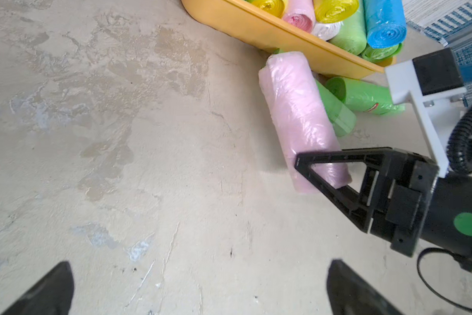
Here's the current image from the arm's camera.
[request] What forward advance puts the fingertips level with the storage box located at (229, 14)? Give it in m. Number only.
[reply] 0.264
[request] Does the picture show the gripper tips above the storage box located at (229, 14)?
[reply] no
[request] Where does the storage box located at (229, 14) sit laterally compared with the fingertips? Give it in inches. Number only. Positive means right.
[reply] +1.3
